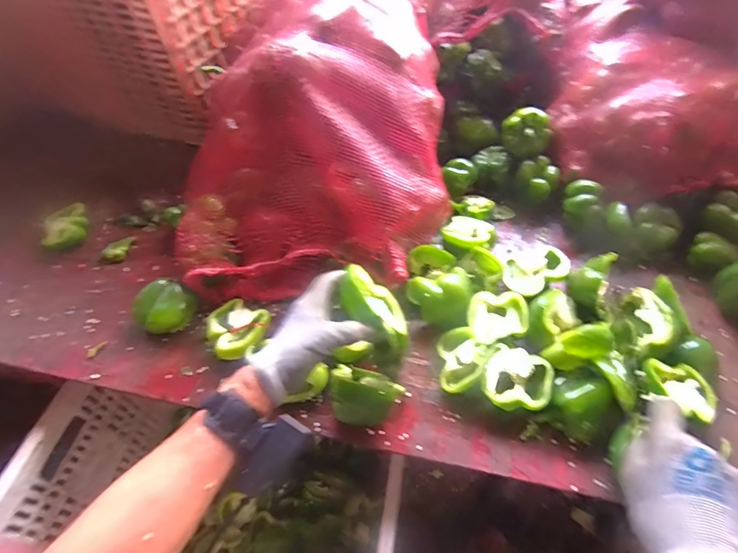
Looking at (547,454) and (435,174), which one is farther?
(435,174)

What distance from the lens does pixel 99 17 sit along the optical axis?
0.907 m

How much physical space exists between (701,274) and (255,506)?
32.05 inches

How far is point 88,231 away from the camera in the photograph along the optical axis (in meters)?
0.778

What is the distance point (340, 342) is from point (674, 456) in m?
0.289

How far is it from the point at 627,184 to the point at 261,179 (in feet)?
2.008

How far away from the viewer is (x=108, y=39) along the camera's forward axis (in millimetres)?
876

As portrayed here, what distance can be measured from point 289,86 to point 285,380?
0.415 metres

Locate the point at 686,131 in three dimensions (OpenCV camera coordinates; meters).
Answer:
(0.501, -0.227, 0.625)

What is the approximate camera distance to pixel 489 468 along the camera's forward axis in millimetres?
482

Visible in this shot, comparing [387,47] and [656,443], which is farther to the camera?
[387,47]

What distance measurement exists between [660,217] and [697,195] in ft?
0.282

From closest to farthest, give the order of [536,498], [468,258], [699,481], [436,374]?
[699,481], [436,374], [468,258], [536,498]

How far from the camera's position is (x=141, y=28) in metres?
0.799

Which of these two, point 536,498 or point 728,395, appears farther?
point 536,498

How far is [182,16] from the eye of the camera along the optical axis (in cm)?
79.9

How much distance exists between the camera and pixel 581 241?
0.709 m

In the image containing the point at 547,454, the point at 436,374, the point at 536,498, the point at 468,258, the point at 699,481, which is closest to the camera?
the point at 699,481

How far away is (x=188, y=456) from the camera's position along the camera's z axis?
0.342m

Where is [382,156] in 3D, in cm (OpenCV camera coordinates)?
(2.2, -17.1, 60.9)

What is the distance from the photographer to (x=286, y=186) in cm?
70.3

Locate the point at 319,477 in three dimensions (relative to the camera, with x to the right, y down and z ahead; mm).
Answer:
(-79, 340, 729)

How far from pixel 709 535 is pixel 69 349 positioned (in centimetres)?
75.2
